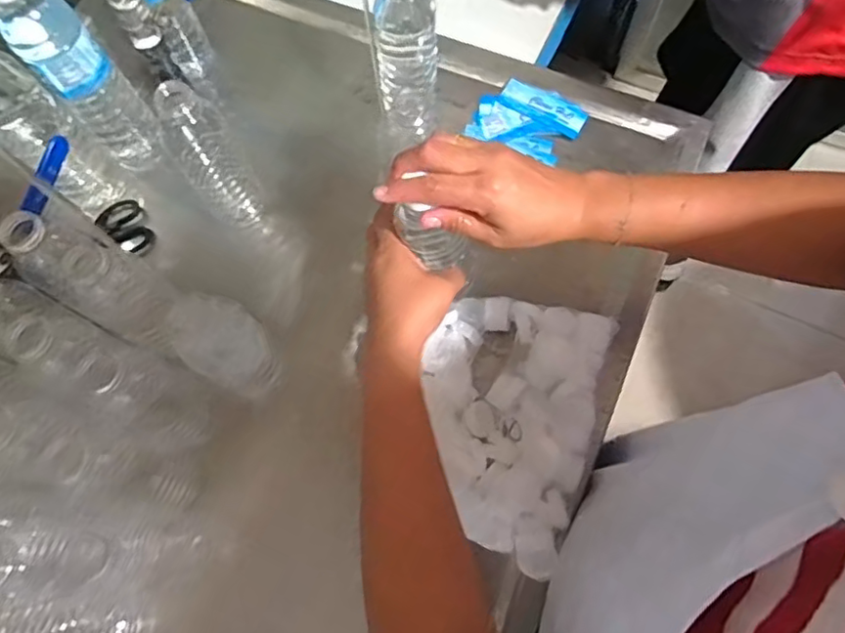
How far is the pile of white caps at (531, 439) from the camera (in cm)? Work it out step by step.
Edges: (581, 311), (522, 573)
Real size ≈ 23.6 cm
Size in the image = sqrt((581 - 522)^2 + (573 - 311)^2) = 269 px
Focal length ≈ 600 px
Distance = focal length * real size / size in the image = 600 * 23.6 / 269 = 52.6 cm
